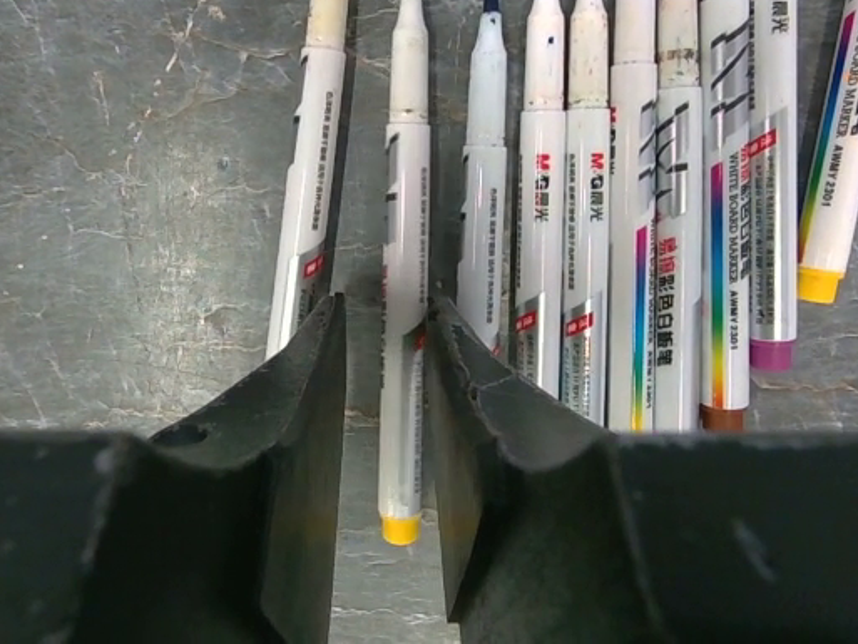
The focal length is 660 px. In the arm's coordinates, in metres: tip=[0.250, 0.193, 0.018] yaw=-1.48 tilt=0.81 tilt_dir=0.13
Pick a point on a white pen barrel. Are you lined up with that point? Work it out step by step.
White pen barrel: at (589, 121)
Spot straight below the gripper: (386, 318)
Offset right in the picture ≈ 0.045 m
Offset up in the picture ≈ 0.044 m
Picture right, in the arm's axes = (cos(yaw), sin(yaw)) = (cos(-1.48), sin(-1.48)) = (0.091, -0.996)
Picture up, in the arm's axes = (-sin(yaw), cos(yaw)) = (0.996, 0.091)
Move = offset right * picture right + offset up * picture up = 0.045 * (0.091, -0.996) + 0.044 * (0.996, 0.091) = (0.048, -0.041) m
New position = tip + move = (0.250, 0.193) + (0.048, -0.041) = (0.298, 0.152) m
Distance to move = sqrt(0.048^2 + (-0.041)^2) = 0.063 m
Lined up (within 0.02 m)? 0.063 >= 0.02, so no
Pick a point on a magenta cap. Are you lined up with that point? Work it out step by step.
Magenta cap: at (771, 355)
Spot straight below the gripper: (386, 318)
Offset right in the picture ≈ 0.088 m
Offset up in the picture ≈ -0.008 m
Picture right, in the arm's axes = (cos(yaw), sin(yaw)) = (cos(-1.48), sin(-1.48)) = (0.091, -0.996)
Picture up, in the arm's axes = (-sin(yaw), cos(yaw)) = (0.996, 0.091)
Move = offset right * picture right + offset up * picture up = 0.088 * (0.091, -0.996) + (-0.008) * (0.996, 0.091) = (0.000, -0.088) m
New position = tip + move = (0.250, 0.193) + (0.000, -0.088) = (0.250, 0.105) m
Distance to move = sqrt(0.000^2 + (-0.088)^2) = 0.088 m
Lined up (within 0.02 m)? 0.088 >= 0.02, so no
